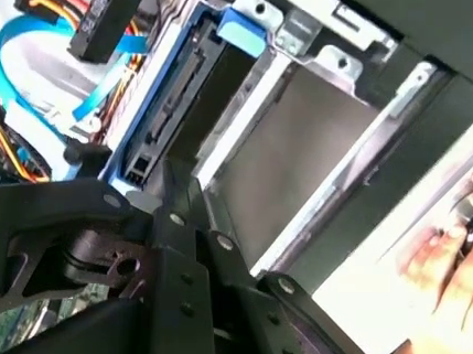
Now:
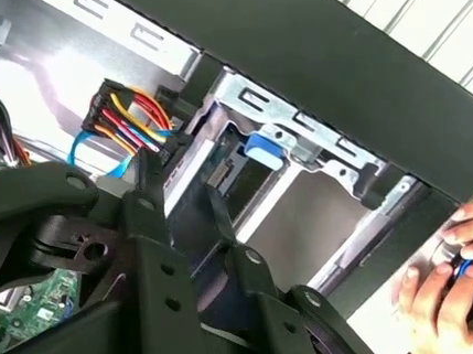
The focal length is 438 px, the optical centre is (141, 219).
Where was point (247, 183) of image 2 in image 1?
[223, 80]
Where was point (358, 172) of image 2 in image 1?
[362, 60]
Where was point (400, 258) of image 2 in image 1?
[413, 172]
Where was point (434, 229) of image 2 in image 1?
[457, 136]
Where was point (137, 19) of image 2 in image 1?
out of view
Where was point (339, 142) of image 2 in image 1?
[336, 11]
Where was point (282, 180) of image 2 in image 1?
[267, 76]
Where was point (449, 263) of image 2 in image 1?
[464, 225]
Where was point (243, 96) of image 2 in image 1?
out of view
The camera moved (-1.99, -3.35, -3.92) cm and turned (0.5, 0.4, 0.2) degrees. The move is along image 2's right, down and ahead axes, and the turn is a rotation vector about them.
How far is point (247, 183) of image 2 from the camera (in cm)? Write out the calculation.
Match in image 1: (223, 80)
Lens distortion: small
With the camera's turn undone = (223, 80) rotated by (-0.5, -0.4, -0.2) degrees = (219, 84)
Shift in y = 84 - 183 = -99 px
Pixels from centre = 84 - 219 = -135 px
Depth = (focal length * move down - pixels from centre * move ahead) / shift = (438 * (-3.35) - (-135) * (-3.92)) / (-99) = (-1467.3 - 529.2) / (-99) = -1996.5 / (-99) = 20.2 cm
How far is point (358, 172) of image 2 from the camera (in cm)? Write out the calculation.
Match in image 1: (362, 60)
Lens distortion: small
With the camera's turn undone = (362, 60) rotated by (-0.5, -0.4, -0.2) degrees = (357, 64)
Shift in y = 64 - 172 = -108 px
Pixels from centre = 64 - 219 = -155 px
Depth = (focal length * move down - pixels from centre * move ahead) / shift = (438 * (-3.35) - (-155) * (-3.92)) / (-108) = (-1467.3 - 607.6) / (-108) = -2074.9 / (-108) = 19.2 cm
